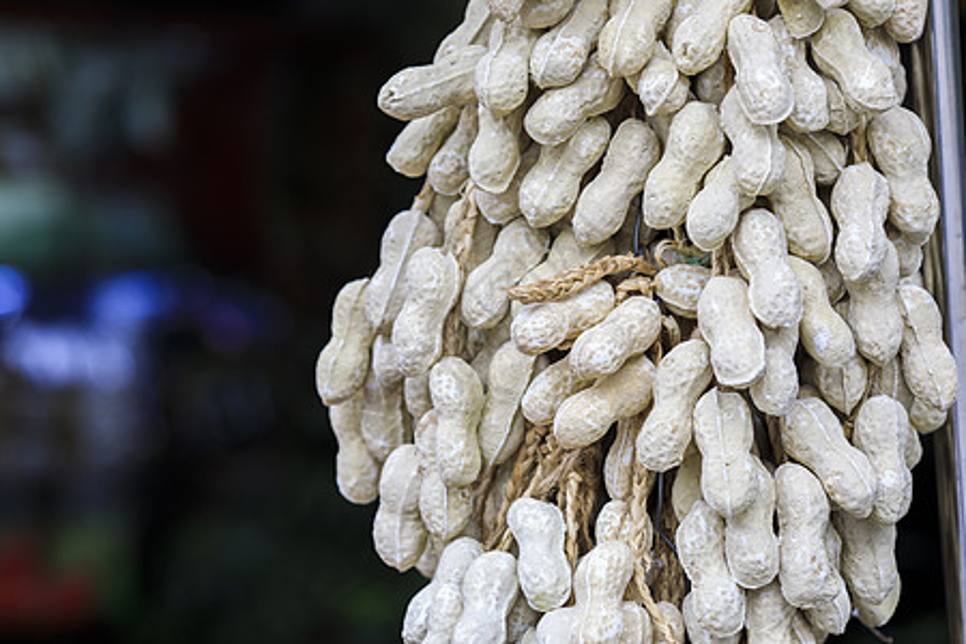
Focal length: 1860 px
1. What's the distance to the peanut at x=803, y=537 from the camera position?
Maybe 0.520 m.
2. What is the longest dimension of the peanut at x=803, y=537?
close to 0.040 m
